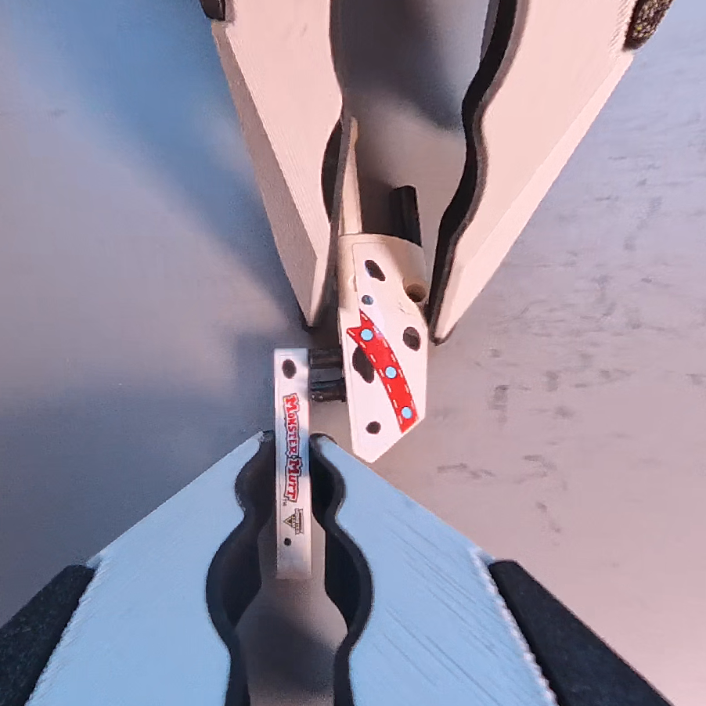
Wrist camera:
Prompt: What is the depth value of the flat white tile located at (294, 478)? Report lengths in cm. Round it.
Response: That's 15 centimetres.

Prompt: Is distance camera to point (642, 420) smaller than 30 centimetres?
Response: yep

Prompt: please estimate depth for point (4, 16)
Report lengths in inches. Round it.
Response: Close to 7 inches.

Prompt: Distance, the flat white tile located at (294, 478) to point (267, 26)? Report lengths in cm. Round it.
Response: Straight line: 9 centimetres.

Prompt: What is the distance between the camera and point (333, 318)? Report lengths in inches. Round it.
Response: Roughly 7 inches.

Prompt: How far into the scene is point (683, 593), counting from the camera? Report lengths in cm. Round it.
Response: Approximately 15 centimetres.

